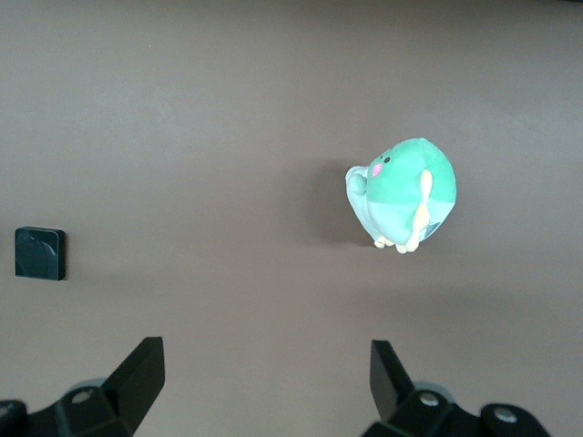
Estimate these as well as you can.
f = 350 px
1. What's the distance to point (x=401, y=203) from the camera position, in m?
about 0.395 m
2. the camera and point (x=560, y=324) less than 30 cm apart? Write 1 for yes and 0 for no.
0
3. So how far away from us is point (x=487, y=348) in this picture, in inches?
about 23.5 in
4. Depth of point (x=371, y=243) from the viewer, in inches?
about 22.7 in
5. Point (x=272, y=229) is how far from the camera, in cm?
about 57.5 cm
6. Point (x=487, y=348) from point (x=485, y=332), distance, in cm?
about 2.9 cm
